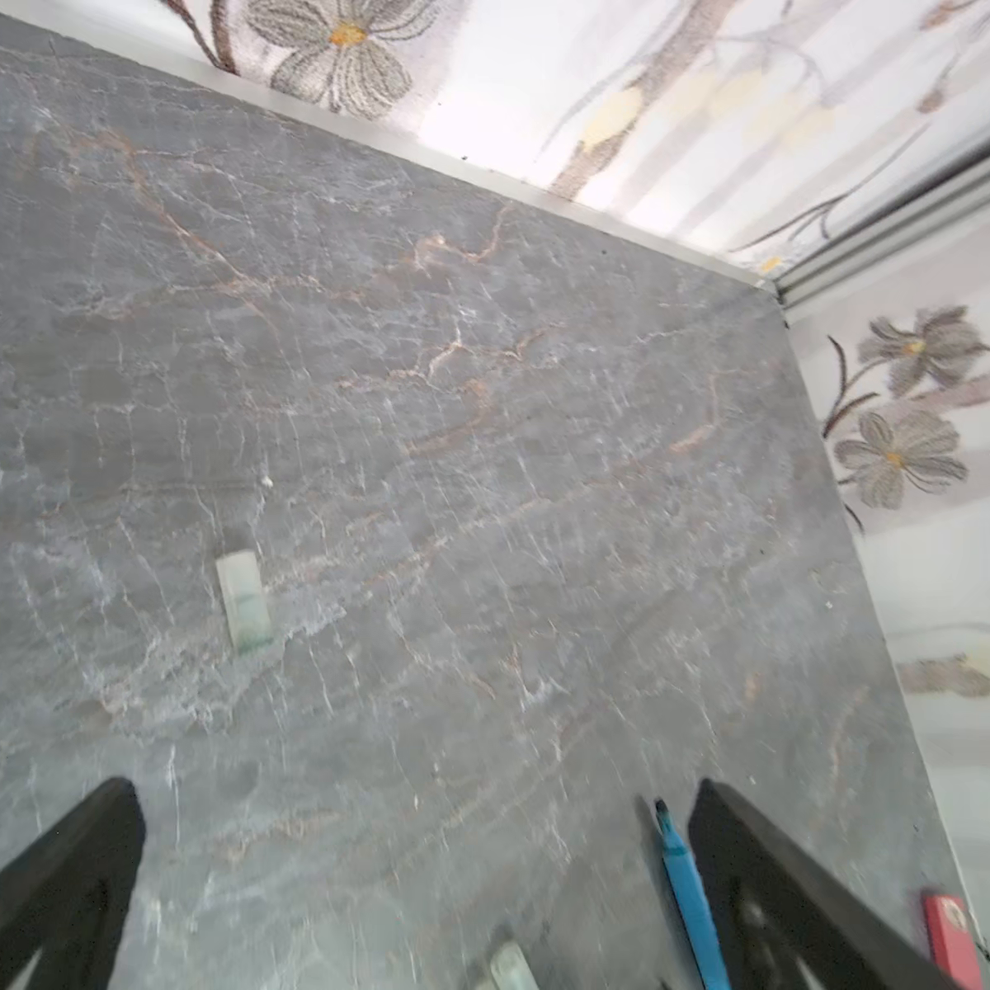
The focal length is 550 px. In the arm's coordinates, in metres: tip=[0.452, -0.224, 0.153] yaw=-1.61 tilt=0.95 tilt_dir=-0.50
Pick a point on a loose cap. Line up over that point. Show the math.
Loose cap: at (243, 600)
Where the gripper would land: (212, 757)
Offset right in the image ≈ 0.005 m
Offset up in the image ≈ 0.053 m
Image right, in the arm's axes = (cos(yaw), sin(yaw)) = (cos(-1.61), sin(-1.61)) = (-0.039, -0.999)
Image up, in the arm's axes = (-sin(yaw), cos(yaw)) = (0.999, -0.039)
Move = offset right · image right + offset up · image up = 0.005 · (-0.039, -0.999) + 0.053 · (0.999, -0.039) = (0.053, -0.007) m
New position = tip + move = (0.452, -0.224) + (0.053, -0.007) = (0.505, -0.231) m
Distance to move = √(0.053² + (-0.007)²) = 0.053 m
Lined up already (within 0.02 m)? 0.053 ≥ 0.02, so no
